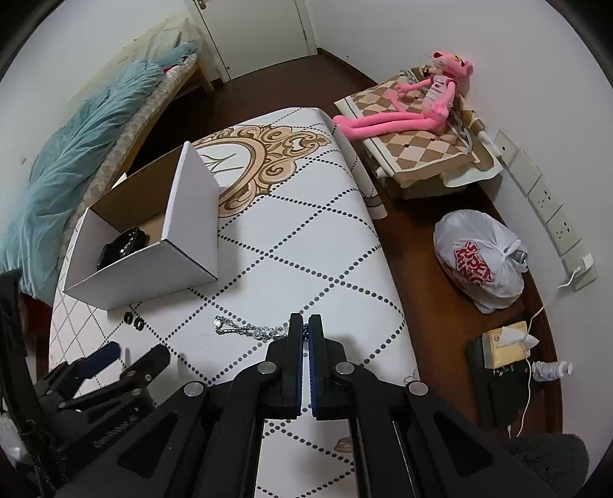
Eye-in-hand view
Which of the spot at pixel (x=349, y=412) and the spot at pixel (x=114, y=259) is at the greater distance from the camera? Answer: the spot at pixel (x=114, y=259)
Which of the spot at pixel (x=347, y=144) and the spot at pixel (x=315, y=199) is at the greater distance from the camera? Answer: the spot at pixel (x=347, y=144)
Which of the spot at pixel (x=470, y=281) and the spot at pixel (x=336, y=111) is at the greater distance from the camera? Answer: the spot at pixel (x=336, y=111)
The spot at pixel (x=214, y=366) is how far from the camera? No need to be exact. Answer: 16 cm
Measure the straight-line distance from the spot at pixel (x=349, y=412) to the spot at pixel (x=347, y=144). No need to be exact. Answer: 38 cm
